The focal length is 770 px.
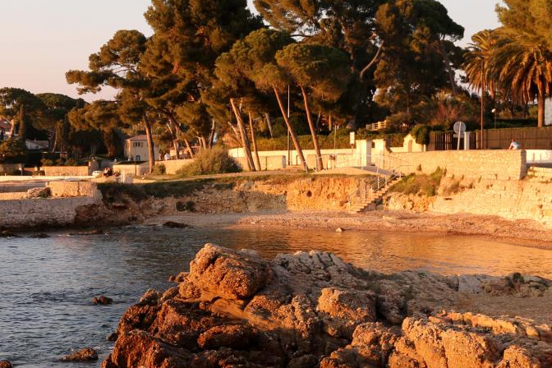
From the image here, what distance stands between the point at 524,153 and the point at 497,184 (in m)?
2.17

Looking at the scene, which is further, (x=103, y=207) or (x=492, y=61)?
(x=492, y=61)

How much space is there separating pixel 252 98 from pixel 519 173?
80.6ft

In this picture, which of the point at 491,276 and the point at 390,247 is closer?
the point at 491,276

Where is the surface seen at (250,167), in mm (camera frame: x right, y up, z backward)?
(-2209, 1412, -66101)

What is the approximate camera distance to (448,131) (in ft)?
192

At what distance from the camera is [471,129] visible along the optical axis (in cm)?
6657

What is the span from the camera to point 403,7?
7330 centimetres

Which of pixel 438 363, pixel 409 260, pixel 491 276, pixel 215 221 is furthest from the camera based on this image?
pixel 215 221

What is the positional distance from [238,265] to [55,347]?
4922 mm

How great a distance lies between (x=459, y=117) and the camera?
73.2 m

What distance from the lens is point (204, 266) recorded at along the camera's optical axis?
19.3 m

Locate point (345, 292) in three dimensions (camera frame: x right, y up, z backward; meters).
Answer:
(1.64, -2.57, -18.21)

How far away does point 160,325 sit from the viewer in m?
17.6

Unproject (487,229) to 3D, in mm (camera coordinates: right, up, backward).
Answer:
(10521, -2282, -38692)

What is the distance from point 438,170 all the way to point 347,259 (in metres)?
19.0

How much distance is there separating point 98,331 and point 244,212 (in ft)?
107

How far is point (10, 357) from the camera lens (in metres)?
17.6

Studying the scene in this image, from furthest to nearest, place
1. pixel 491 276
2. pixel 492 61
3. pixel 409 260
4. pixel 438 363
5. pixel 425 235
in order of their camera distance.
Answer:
pixel 492 61, pixel 425 235, pixel 409 260, pixel 491 276, pixel 438 363

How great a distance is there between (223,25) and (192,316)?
158 ft

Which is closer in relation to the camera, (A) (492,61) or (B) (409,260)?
(B) (409,260)

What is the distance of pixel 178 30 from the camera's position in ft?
208

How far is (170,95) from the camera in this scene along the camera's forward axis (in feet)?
216
